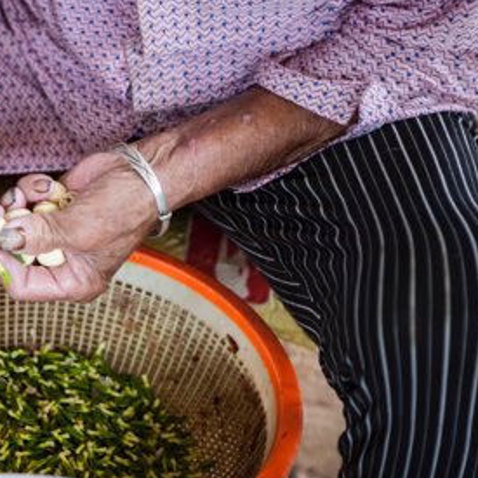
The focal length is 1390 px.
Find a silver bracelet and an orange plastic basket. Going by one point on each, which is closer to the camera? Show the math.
Silver bracelet: pixel (148, 179), depth ≈ 90.7 cm
Orange plastic basket: pixel (134, 334), depth ≈ 104.6 cm
Comparison: 90.7 < 104.6
Answer: silver bracelet
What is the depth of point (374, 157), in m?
0.908
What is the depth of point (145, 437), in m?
1.003
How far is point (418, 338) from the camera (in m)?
0.822
